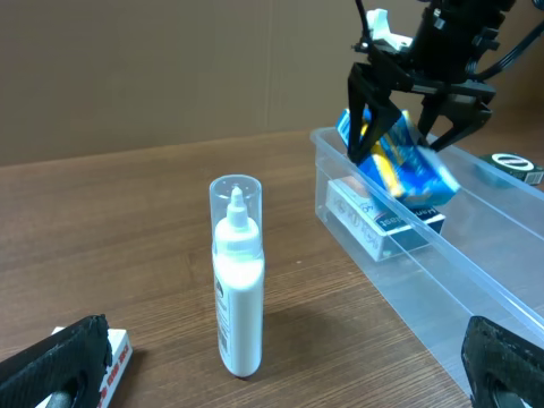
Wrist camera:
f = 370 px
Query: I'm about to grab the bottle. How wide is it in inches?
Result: Close to 1.1 inches.
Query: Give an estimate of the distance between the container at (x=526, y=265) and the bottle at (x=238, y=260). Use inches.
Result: Best guess: 10.8 inches.
